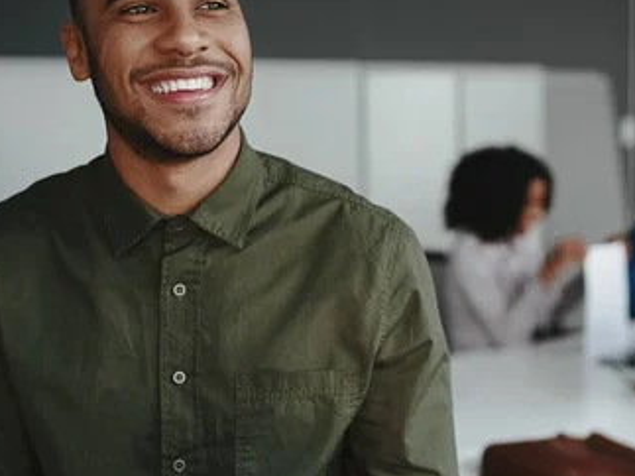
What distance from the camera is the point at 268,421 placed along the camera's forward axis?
1.59m

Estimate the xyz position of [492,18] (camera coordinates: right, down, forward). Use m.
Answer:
(1.01, -1.27, 7.16)

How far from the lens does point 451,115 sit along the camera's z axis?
21.8 feet

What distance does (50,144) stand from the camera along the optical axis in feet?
16.3

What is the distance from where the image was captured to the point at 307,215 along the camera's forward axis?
5.39 feet

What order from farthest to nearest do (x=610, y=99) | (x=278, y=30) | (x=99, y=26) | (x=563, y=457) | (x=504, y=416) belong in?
(x=610, y=99) > (x=278, y=30) > (x=504, y=416) > (x=563, y=457) > (x=99, y=26)

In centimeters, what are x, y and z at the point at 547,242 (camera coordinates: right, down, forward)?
(136, 3, 729)

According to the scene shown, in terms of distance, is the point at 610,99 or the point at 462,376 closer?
the point at 462,376

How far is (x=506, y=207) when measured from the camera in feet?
14.3

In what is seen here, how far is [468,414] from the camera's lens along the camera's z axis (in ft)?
10.2

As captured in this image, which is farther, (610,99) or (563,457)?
(610,99)

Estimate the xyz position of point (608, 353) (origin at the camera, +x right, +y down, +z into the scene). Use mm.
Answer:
(871, 344, 3649)

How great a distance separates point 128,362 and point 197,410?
0.34 ft

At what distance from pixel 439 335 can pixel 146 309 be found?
1.25 ft

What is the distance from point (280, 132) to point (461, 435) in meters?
3.13

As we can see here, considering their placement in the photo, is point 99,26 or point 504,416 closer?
point 99,26

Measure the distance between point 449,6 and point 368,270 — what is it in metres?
5.53

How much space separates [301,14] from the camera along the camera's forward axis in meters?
6.28

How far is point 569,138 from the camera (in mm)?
7471

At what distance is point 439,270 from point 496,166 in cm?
43

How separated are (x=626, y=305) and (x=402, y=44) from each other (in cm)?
332

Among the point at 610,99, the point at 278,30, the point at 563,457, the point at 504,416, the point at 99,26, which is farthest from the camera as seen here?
the point at 610,99

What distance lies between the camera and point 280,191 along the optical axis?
1.66 meters
